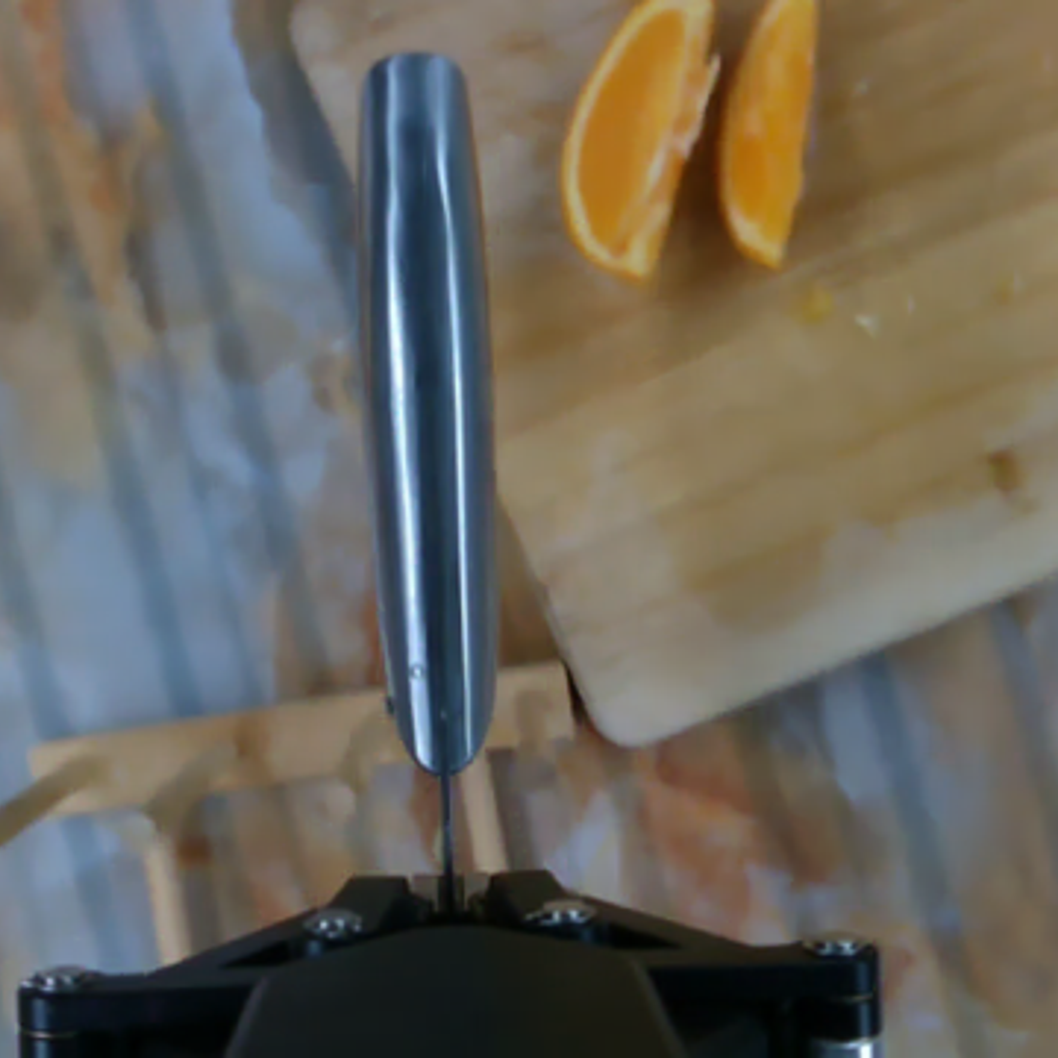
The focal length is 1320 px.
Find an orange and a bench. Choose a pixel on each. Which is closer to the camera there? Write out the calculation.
Orange: at (692, 124), depth: about 35.2 cm
Bench: at (124, 504), depth: about 39.8 cm
Comparison: 35.2 < 39.8
Closer to the camera: orange
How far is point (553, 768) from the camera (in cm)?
39.7
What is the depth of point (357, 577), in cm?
39.7
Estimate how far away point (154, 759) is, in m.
0.39
